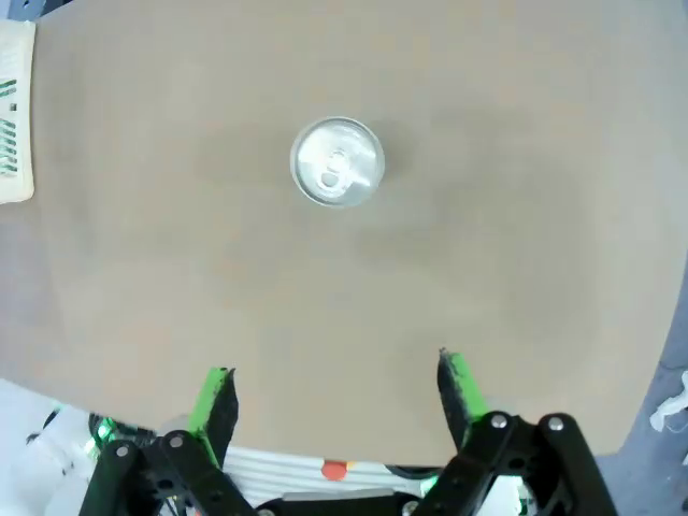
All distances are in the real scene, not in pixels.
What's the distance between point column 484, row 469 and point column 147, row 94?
42 cm.

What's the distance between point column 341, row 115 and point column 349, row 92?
2 cm.

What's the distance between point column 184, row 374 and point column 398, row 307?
27 cm.

